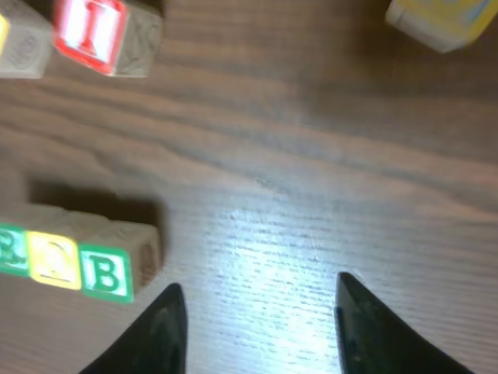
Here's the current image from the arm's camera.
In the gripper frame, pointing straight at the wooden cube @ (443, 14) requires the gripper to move up.
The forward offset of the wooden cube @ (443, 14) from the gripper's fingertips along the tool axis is 5.3 cm.
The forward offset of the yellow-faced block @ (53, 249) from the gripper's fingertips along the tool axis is 7.7 cm.
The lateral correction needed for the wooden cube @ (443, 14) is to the right.
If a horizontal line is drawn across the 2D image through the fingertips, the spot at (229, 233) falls above it.
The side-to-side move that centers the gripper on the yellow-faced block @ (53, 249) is 10.3 cm left.
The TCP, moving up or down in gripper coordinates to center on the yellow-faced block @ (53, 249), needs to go 3.8 cm down.
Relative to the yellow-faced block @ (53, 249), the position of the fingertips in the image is lower.
